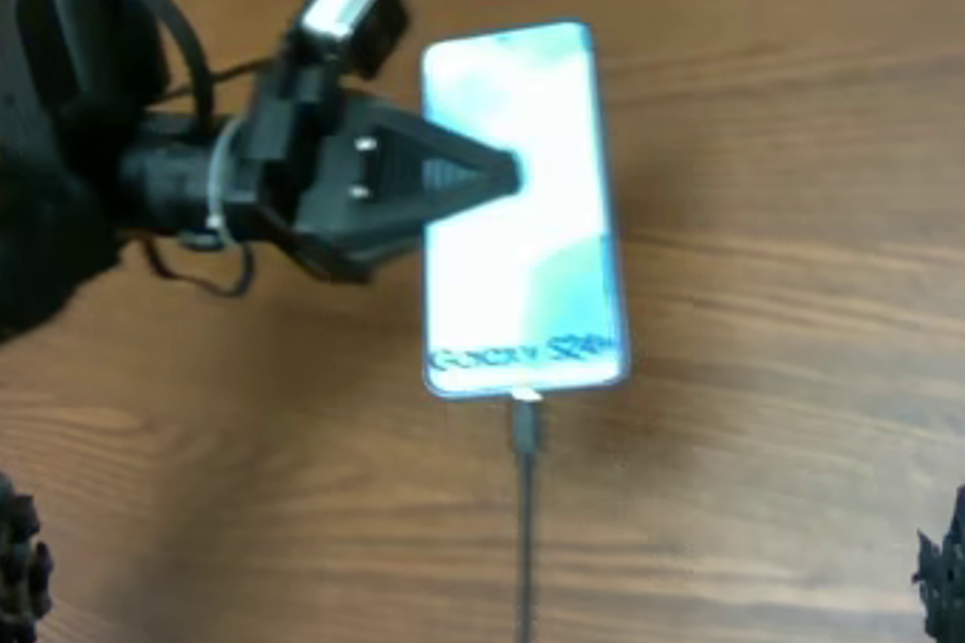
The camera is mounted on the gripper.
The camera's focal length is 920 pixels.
distance left right from fingers to the phone? Tell me briefly.
Something like 0.005 m to the right.

From where this photo was taken, how far away is the phone? Tell me briefly.
Close to 0.363 m.

